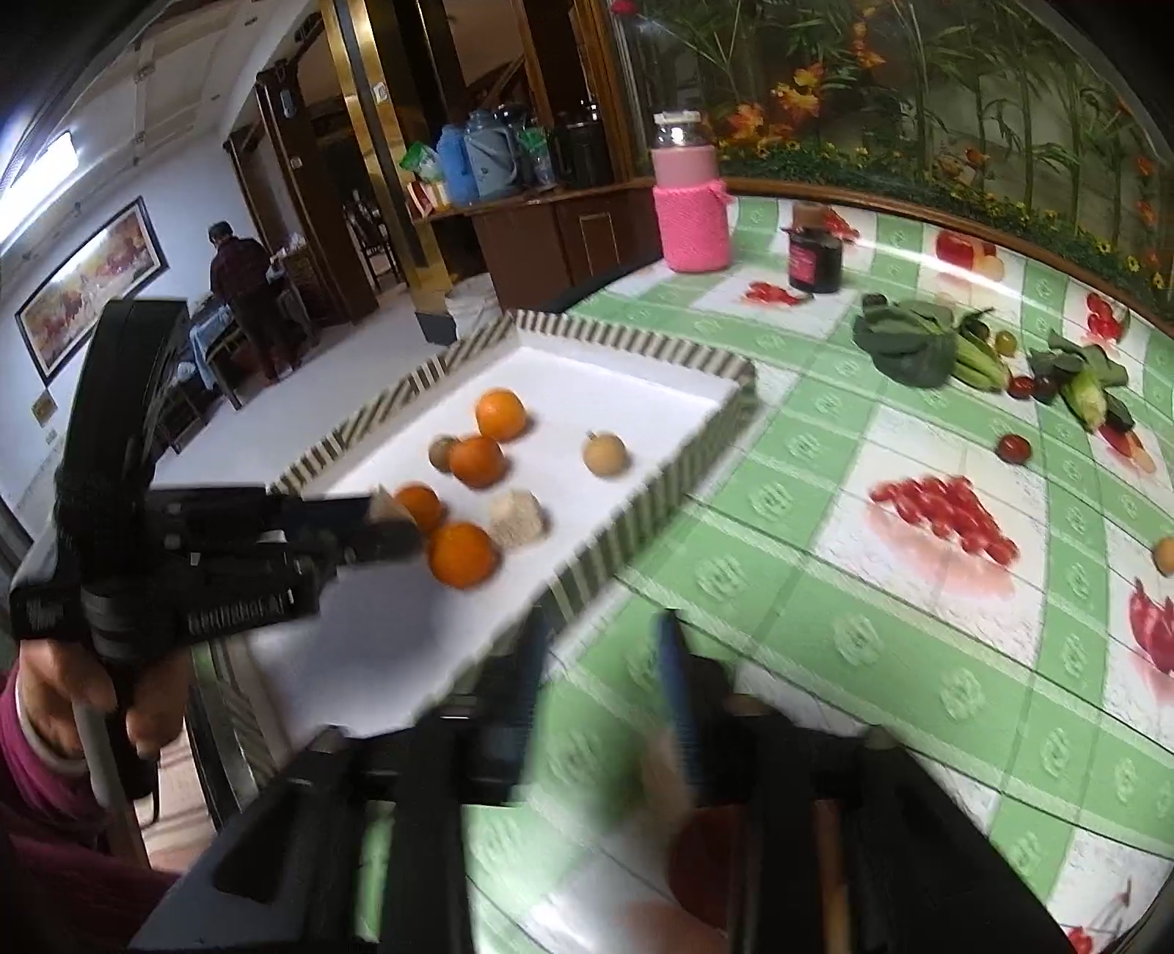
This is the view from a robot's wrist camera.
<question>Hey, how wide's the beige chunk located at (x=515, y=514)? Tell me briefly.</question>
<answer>Maybe 2.6 centimetres.</answer>
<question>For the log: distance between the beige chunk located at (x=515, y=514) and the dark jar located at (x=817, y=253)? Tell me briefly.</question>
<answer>roughly 37.3 centimetres</answer>
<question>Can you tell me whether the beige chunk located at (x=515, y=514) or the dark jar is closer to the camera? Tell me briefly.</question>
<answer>The beige chunk is closer to the camera.</answer>
